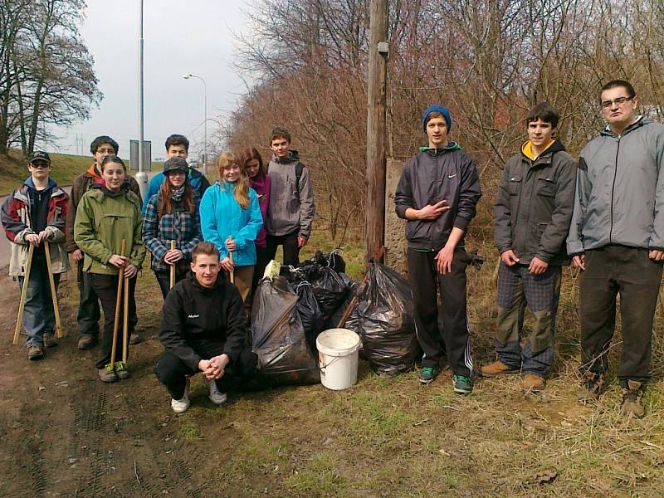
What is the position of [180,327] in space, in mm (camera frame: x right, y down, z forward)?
(-1046, 541, 3516)

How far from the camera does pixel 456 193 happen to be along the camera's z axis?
3.53 m

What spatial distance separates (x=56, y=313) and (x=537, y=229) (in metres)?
4.10

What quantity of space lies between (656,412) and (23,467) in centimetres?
376

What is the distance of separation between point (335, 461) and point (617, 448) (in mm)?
1593

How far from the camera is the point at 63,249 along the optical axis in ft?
15.5

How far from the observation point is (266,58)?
13.9m

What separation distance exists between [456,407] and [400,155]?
4103mm

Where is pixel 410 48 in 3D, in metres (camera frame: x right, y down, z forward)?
(1.02, -2.60, 6.60)

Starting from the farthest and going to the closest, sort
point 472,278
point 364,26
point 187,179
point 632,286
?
point 364,26
point 472,278
point 187,179
point 632,286

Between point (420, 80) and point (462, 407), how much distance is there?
4.48 meters

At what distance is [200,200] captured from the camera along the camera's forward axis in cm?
443

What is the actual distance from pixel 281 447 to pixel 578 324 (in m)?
2.74

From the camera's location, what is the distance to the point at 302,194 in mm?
4852

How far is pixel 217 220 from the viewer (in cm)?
425

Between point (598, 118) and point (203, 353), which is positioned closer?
point (203, 353)

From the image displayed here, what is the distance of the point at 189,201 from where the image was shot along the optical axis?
4.37 m

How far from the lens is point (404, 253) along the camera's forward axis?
16.5 feet

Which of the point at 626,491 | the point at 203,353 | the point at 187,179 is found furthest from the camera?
the point at 187,179

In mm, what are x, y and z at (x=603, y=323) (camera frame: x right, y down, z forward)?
(1738, 475, 3256)

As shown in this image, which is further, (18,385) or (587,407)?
(18,385)

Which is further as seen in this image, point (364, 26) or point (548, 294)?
point (364, 26)

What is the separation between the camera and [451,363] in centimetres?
368
